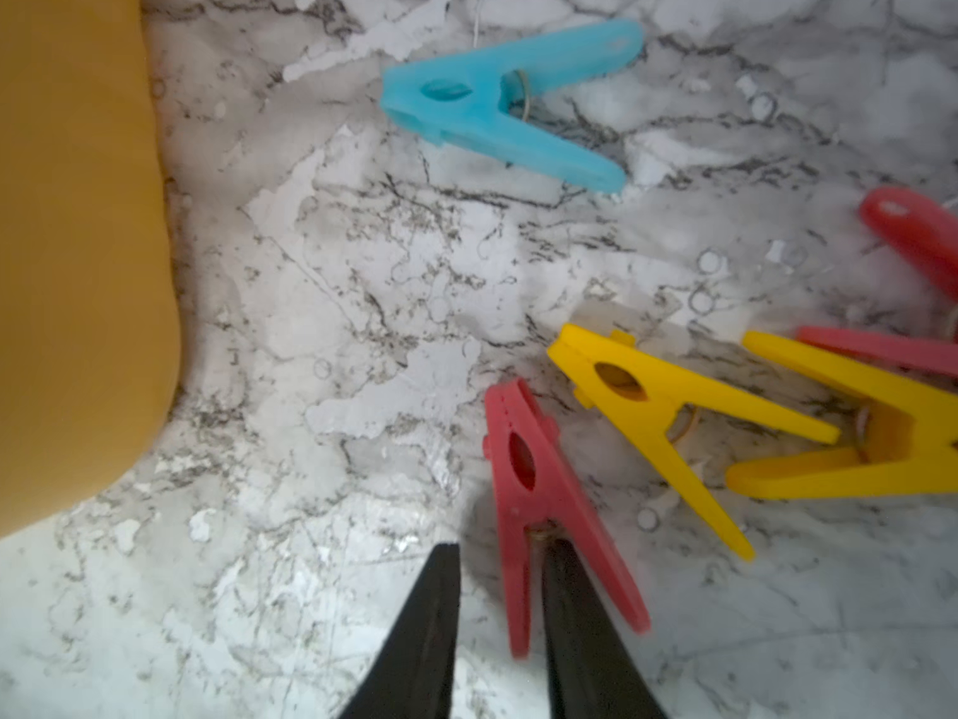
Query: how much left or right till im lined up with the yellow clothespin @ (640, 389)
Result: right 28 mm
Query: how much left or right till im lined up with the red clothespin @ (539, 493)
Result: right 7 mm
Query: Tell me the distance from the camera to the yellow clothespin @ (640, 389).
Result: ~89 mm
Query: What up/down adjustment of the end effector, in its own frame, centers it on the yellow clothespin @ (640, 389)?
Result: up 38 mm
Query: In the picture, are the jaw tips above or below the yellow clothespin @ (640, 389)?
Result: below
